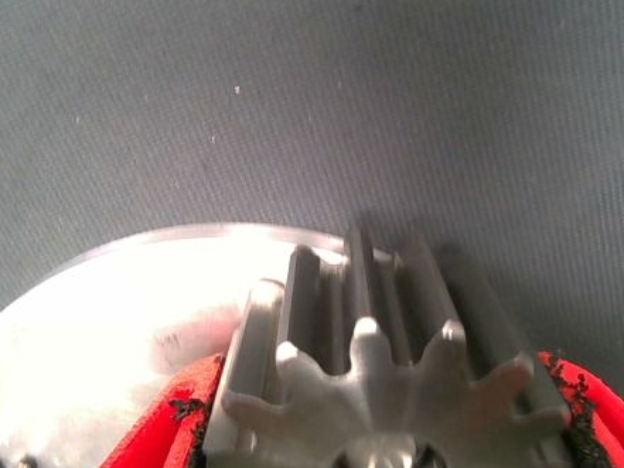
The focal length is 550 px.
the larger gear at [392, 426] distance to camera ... 6.9 centimeters
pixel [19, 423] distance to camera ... 10.9 centimeters
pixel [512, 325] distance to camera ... 7.6 centimeters
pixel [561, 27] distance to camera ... 8.0 centimeters
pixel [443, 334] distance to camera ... 6.6 centimeters
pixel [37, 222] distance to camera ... 9.8 centimeters
